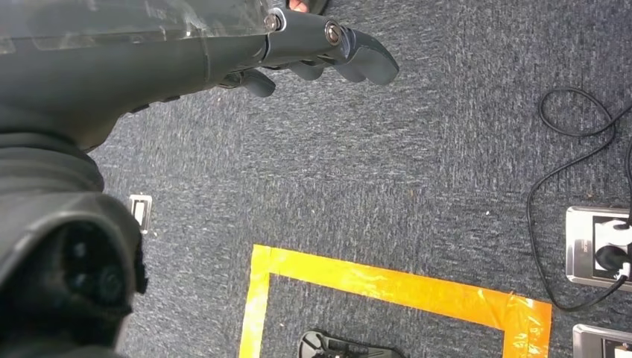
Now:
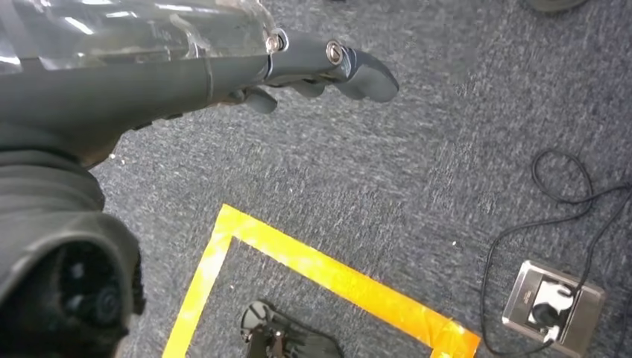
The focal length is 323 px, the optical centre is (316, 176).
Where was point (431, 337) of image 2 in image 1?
[497, 319]
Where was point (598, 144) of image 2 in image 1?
[597, 70]
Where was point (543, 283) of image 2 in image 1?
[597, 226]
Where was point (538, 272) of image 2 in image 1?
[587, 216]
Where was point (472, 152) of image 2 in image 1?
[474, 119]
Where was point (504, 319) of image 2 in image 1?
[569, 277]
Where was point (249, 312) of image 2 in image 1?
[304, 345]
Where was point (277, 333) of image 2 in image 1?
[336, 356]
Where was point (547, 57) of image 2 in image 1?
[515, 10]
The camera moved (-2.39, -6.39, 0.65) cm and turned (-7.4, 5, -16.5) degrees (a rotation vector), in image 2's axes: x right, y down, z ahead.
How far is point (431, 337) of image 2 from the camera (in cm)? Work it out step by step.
Same point in image 1: (497, 319)
Lens distortion: small
Without the rotation = (497, 319) rotated by (7.4, -5, 16.5) degrees = (416, 305)
Parallax in y = 305 - 337 = -32 px
Pixels from centre = 305 - 176 = 129 px
Depth = (focal length · move down - pixels from centre · move ahead) / parallax = (323 · (-6.39) - 129 · 0.65) / (-32) = (-2063.97 - 83.85) / (-32) = -2147.82 / (-32) = 67.1 cm
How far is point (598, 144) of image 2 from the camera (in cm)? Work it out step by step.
Same point in image 1: (597, 70)
Lens distortion: small
Without the rotation = (597, 70) rotated by (7.4, -5, 16.5) degrees = (582, 111)
Parallax in y = 111 - 144 = -33 px
Pixels from centre = 111 - 176 = -65 px
Depth = (focal length · move down - pixels from centre · move ahead) / parallax = (323 · (-6.39) - (-65) · 0.65) / (-33) = (-2063.97 - (-42.25)) / (-33) = -2021.72 / (-33) = 61.3 cm
